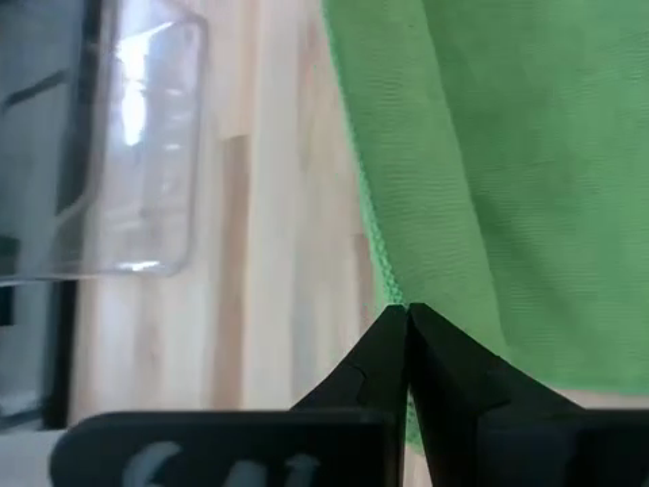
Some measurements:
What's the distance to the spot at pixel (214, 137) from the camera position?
I'd estimate 35.9cm.
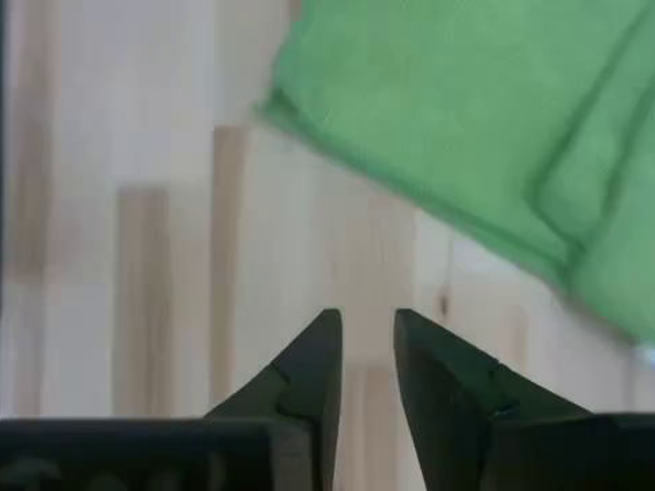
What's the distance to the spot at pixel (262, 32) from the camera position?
I'd estimate 19.4cm.
